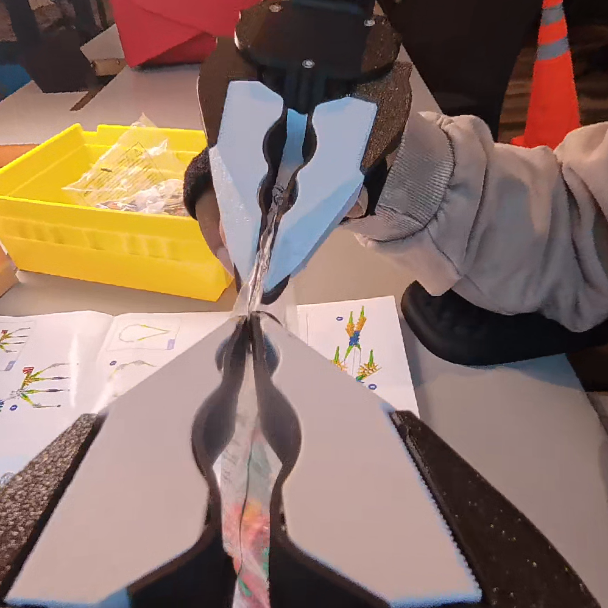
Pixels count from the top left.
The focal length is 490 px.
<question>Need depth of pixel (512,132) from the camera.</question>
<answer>about 290.8 cm</answer>
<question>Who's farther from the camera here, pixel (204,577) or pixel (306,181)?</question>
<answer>pixel (306,181)</answer>
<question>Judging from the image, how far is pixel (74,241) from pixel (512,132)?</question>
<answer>about 285.9 cm</answer>
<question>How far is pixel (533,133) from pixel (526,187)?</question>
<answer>about 235.0 cm</answer>
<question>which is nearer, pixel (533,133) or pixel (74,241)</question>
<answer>pixel (74,241)</answer>
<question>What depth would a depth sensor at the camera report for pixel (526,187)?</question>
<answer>about 37.7 cm</answer>
